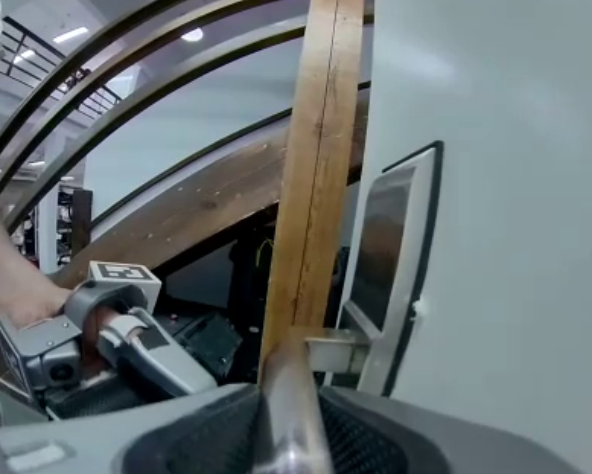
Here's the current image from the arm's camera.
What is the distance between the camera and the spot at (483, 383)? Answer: Roughly 5.1 cm.
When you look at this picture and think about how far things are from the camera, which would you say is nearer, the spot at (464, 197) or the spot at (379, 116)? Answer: The spot at (464, 197).
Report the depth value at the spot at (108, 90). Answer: Roughly 193.0 cm.
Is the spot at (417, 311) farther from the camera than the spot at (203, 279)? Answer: No.
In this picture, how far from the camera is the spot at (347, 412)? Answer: Roughly 7.3 cm.
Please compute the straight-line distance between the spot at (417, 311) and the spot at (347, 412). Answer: Roughly 5.6 cm.
